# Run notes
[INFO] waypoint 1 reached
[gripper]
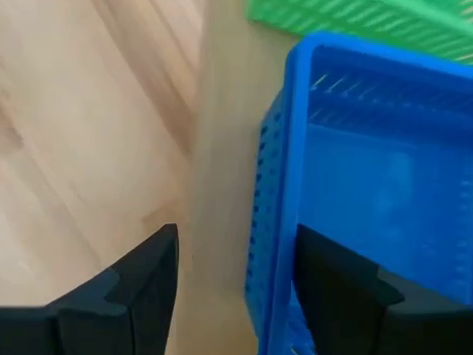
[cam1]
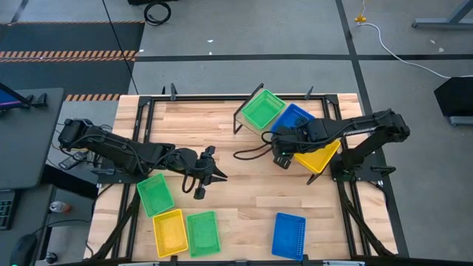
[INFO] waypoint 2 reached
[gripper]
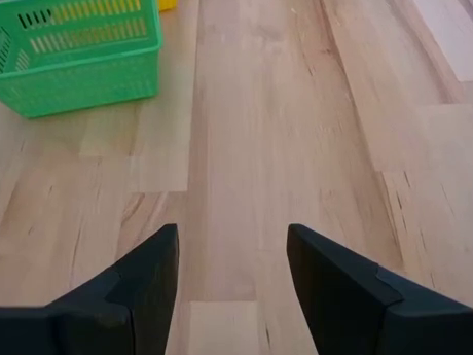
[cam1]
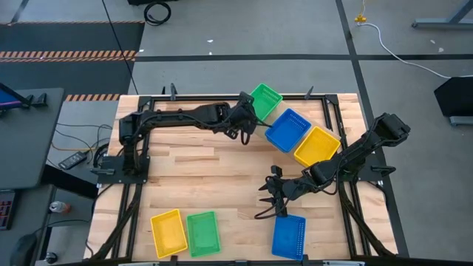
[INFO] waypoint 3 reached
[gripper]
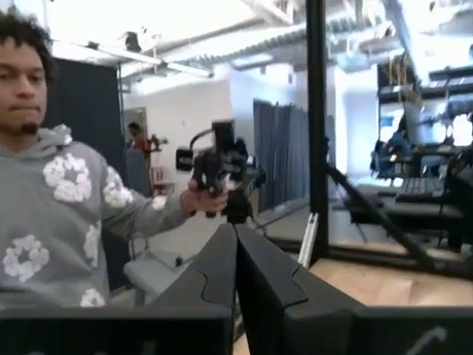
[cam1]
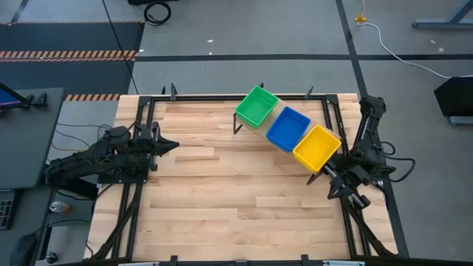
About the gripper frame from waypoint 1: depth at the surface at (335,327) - 79 millimetres.
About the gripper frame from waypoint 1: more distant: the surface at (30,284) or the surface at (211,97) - The surface at (30,284).
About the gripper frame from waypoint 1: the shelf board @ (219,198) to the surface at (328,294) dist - 87 millimetres.
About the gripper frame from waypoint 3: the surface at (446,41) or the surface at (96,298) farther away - The surface at (446,41).
